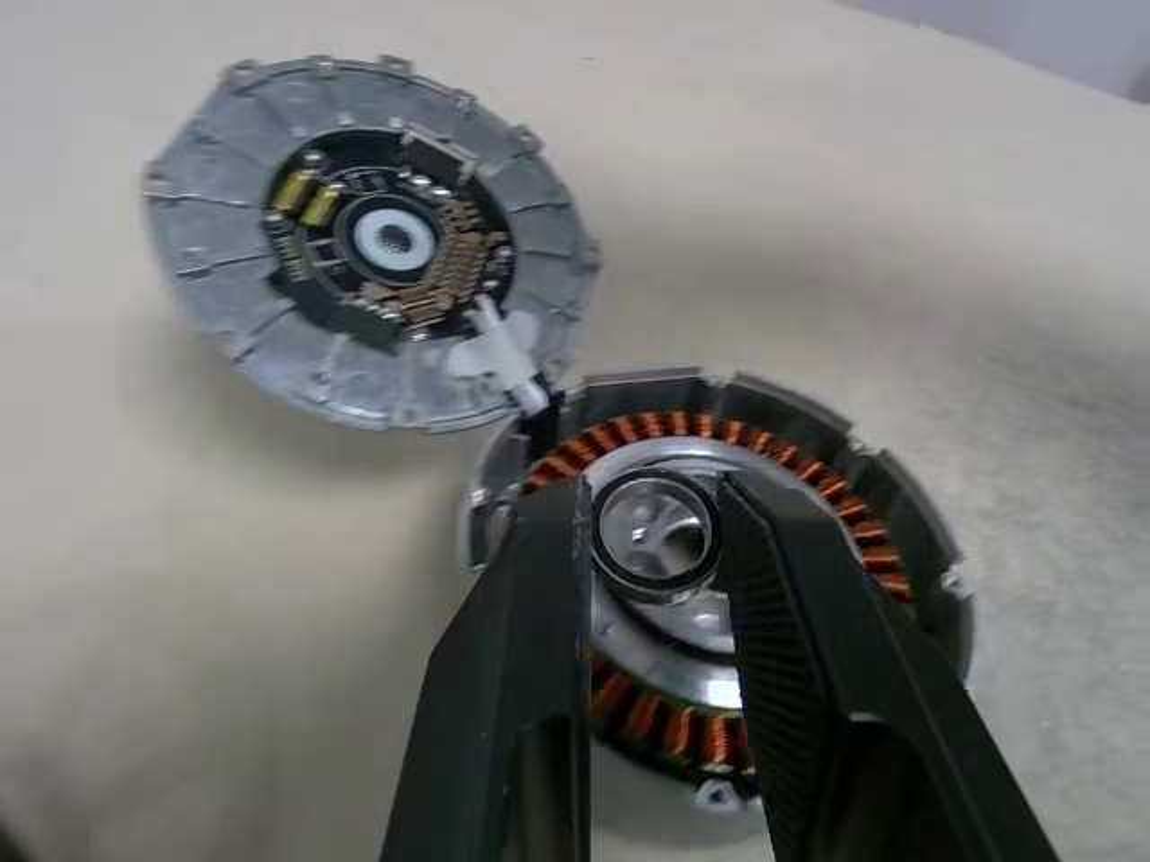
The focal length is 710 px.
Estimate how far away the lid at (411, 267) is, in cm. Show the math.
Actual size ≈ 8.6 cm
Endpoints: (180, 132), (570, 360)
Size in pixels = √((570 − 180)² + (360 − 132)²) = 452 px
Distance = focal length × actual size ÷ size in pixels = 710 × 8.6 ÷ 452 = 13.5 cm
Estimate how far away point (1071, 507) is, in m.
0.18
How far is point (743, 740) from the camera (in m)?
0.10
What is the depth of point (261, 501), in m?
0.15
